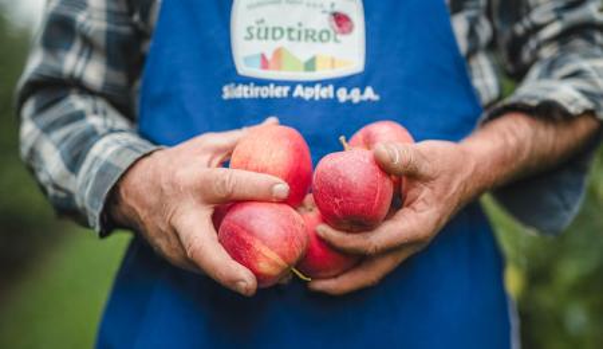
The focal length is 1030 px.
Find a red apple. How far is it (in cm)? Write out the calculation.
Pixel: (264, 239)
Opposite edges: (225, 216), (299, 259)
Apparent size = √((299 − 225)² + (259 − 216)²) = 86 px
True size ≈ 7.2 cm
Distance = focal length × true size ÷ apparent size = 1030 × 7.2 ÷ 86 = 86.2 cm
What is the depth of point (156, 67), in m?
1.039
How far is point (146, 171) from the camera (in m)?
0.965
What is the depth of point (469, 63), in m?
1.070
